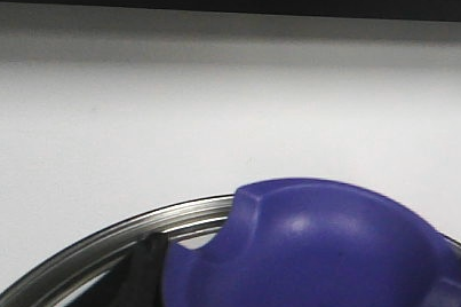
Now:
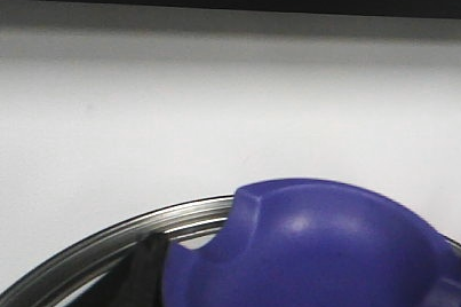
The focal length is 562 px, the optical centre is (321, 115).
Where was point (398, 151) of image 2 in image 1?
[399, 152]
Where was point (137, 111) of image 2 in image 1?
[140, 112]
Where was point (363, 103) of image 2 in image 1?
[364, 104]
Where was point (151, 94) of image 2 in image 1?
[154, 95]
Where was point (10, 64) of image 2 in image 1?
[14, 65]
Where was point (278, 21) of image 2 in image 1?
[280, 22]
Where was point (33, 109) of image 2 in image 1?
[37, 109]
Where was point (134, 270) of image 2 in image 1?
on the gripper
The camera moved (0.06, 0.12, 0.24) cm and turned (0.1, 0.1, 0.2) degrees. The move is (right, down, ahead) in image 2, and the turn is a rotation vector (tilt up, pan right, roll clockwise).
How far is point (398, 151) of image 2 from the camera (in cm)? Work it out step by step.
In image 1: (399, 152)
Lens distortion: small
With the camera's turn undone = (399, 152) rotated by (-0.1, -0.1, -0.2) degrees = (398, 153)
Parallax in y = 153 - 151 = 2 px, too small to triangulate
Depth by eye: about 43.2 cm
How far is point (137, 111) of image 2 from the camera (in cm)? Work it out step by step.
In image 1: (140, 112)
Lens distortion: small
With the camera's turn undone = (140, 112) rotated by (-0.1, -0.1, -0.2) degrees = (139, 114)
Parallax in y = 114 - 111 = 3 px, too small to triangulate
Depth by eye: about 36.7 cm
